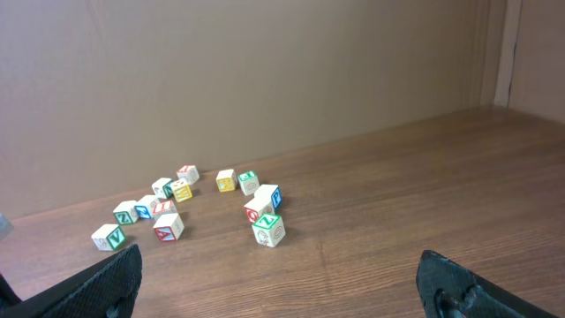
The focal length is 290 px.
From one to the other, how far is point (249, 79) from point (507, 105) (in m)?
0.568

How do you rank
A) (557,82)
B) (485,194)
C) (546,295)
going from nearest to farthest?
(546,295) → (485,194) → (557,82)

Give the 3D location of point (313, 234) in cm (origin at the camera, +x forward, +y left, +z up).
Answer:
(38.6, -4.6, -10.3)

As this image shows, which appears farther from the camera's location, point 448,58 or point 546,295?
point 448,58

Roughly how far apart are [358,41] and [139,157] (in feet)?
1.698

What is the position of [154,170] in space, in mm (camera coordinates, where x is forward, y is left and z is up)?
(635, 279, -26)

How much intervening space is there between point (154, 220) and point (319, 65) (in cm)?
42.8

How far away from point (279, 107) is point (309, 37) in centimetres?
14.8

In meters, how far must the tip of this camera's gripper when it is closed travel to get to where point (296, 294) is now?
0.240

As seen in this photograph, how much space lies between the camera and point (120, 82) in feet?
1.807

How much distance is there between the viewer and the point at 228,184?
0.538 metres

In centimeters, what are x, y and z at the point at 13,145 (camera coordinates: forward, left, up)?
(58.0, 54.4, 2.6)

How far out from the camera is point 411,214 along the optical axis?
382 millimetres

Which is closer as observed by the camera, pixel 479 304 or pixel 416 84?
pixel 479 304

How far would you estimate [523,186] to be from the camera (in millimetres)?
383

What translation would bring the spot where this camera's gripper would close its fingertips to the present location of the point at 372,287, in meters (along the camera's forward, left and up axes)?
(0.200, -0.097, -0.099)

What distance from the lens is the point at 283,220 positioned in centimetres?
42.8

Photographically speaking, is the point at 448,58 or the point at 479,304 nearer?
the point at 479,304

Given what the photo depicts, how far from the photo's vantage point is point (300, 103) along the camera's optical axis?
0.606 metres

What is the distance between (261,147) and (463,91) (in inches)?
18.33

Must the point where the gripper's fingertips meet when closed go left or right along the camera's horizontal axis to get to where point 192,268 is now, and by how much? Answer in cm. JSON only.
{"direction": "left", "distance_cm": 11.4}

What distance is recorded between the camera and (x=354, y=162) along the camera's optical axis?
1.785ft

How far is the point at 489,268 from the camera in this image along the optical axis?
0.936 ft

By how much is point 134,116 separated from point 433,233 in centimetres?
56.5

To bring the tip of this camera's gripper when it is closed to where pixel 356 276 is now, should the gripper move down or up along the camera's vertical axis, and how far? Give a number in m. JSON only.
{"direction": "down", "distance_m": 0.094}

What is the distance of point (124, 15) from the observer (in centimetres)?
50.3

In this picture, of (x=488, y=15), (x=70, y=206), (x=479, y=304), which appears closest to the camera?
(x=479, y=304)
